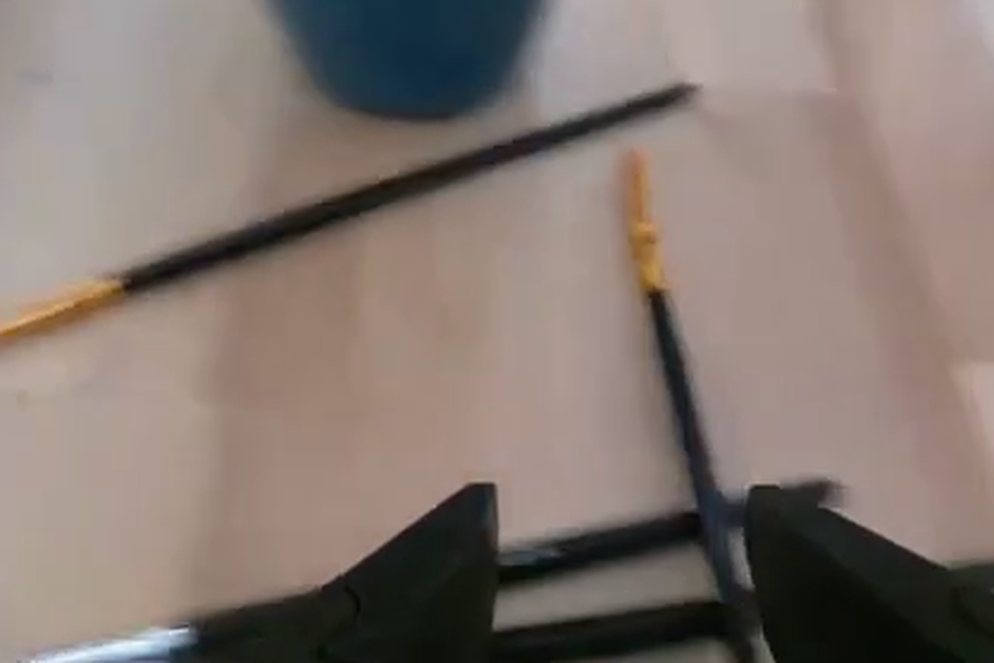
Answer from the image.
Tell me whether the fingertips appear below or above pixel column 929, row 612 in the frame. above
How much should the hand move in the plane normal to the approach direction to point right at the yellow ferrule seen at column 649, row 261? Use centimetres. 0.8 cm to the right and 2.7 cm up
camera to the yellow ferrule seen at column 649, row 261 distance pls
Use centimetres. 15.6 cm
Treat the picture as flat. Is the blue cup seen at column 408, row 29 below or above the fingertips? above
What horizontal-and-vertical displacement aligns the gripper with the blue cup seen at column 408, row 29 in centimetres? 4.0 cm to the left and 7.1 cm up
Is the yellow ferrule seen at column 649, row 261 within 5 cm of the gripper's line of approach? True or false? true
